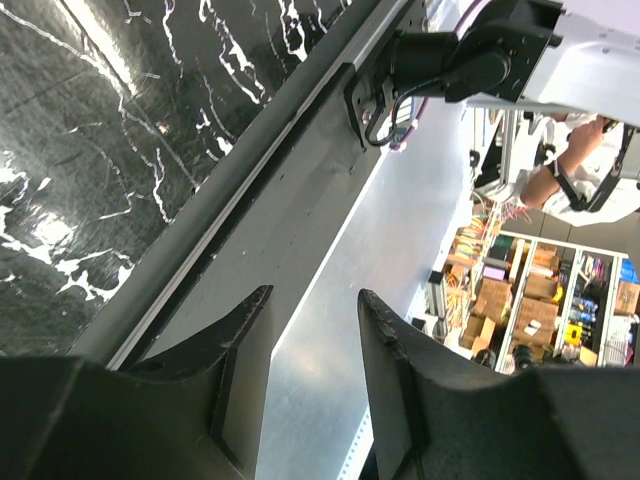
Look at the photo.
What distance is the spot at pixel [354, 70] from the camera at?
Options: 0.363 meters | 0.749 meters
0.363 meters
Quick one: depth of the spot at pixel [405, 305]?
Options: 0.451 meters | 0.682 meters | 1.561 meters | 1.031 meters
0.682 meters
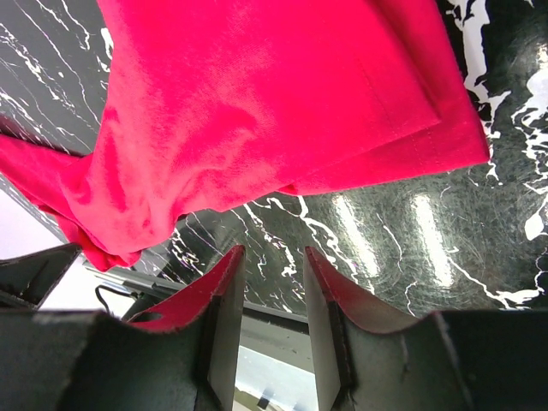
What distance is the spot at pixel [480, 160] from the camera at?
Options: 0.077 meters | 0.187 meters | 0.120 meters
0.120 meters
Quick one: depth of the spot at pixel [450, 349]?
Options: 0.018 meters | 0.054 meters | 0.032 meters
0.032 meters
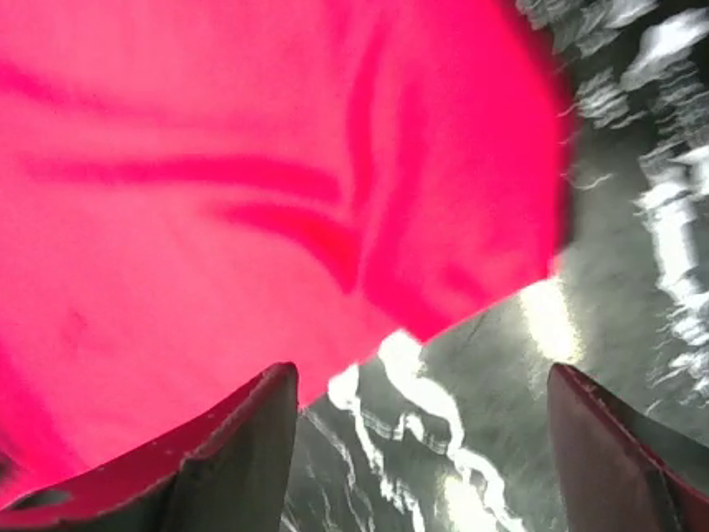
What distance is the spot at pixel [470, 420] from the camera at?
Options: 0.145 meters | 0.079 meters | 0.042 meters | 0.269 meters
0.269 meters
Quick one: depth of the spot at pixel [227, 437]?
Options: 0.101 meters | 0.070 meters
0.101 meters
